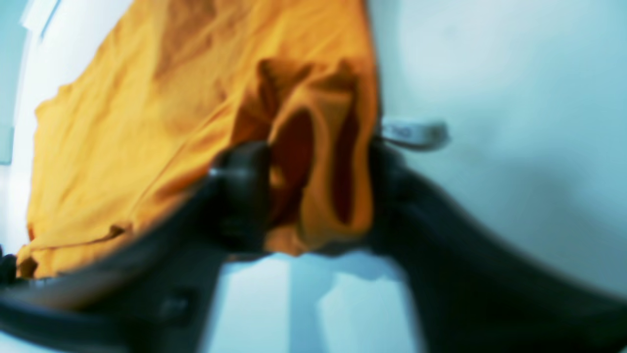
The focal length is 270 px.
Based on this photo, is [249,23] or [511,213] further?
[249,23]

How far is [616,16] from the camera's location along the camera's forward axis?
86mm

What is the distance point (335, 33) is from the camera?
0.14 metres

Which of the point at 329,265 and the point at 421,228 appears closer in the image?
the point at 421,228

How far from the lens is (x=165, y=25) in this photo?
0.711 ft

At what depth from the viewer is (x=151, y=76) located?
0.22 metres

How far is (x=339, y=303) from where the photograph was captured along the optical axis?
0.13 metres

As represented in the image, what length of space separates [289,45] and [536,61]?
116mm

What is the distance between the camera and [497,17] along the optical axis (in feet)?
0.34

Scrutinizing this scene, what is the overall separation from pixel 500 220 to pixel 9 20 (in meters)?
1.00

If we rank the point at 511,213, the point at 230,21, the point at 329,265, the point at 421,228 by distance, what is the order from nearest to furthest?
1. the point at 421,228
2. the point at 511,213
3. the point at 329,265
4. the point at 230,21

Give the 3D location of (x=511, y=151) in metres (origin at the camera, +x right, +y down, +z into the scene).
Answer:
(0.073, -0.009, 0.098)

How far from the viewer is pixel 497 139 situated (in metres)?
0.10

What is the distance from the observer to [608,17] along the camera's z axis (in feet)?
0.29

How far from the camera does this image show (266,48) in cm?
16.5

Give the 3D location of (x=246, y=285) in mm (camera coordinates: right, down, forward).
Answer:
(-41, 66, 162)

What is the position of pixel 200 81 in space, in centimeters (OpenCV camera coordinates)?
(-7.9, -6.7, 18.6)

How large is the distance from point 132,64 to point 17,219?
443 millimetres

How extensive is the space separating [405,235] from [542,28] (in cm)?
9.3

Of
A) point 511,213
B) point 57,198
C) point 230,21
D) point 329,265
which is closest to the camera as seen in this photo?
point 511,213

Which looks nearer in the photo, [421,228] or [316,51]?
[421,228]

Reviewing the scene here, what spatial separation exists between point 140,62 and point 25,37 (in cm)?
60.9

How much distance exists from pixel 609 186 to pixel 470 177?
3.9 cm
